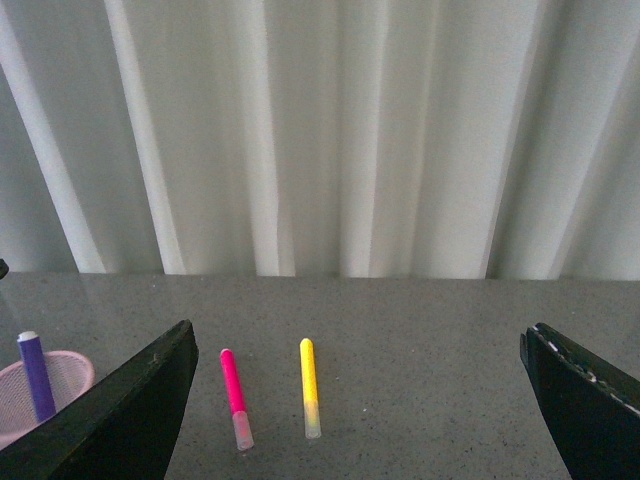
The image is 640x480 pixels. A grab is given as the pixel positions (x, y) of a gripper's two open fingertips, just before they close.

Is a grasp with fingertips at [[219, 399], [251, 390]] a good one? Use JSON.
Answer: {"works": true}

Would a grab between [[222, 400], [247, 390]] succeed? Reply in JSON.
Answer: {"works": true}

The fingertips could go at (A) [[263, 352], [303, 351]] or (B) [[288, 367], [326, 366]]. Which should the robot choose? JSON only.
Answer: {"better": "B", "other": "finger_hits_object"}

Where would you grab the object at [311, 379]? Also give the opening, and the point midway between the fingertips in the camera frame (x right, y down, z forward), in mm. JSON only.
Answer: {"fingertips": [[293, 381], [324, 379]], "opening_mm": 35, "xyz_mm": [-13, 154, 454]}

